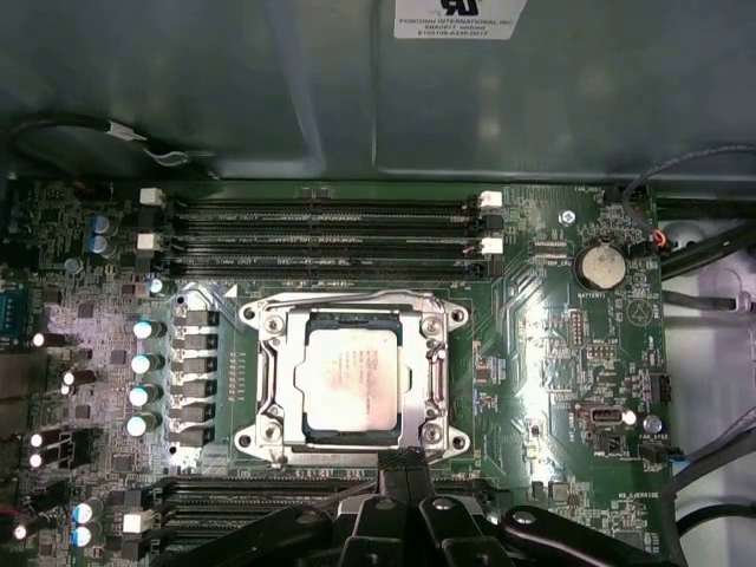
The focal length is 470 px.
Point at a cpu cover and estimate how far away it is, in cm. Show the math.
Pixel: (428, 378)
Edge pixels: (351, 295), (352, 453)
Span in the image = √((352 − 351)² + (453 − 295)²) = 158 px
True span ≈ 6.8 cm
Depth = focal length × true span ÷ span in the image = 470 × 6.8 ÷ 158 = 20.2 cm
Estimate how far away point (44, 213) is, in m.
0.215
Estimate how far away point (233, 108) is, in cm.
16.1
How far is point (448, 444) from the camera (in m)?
0.203
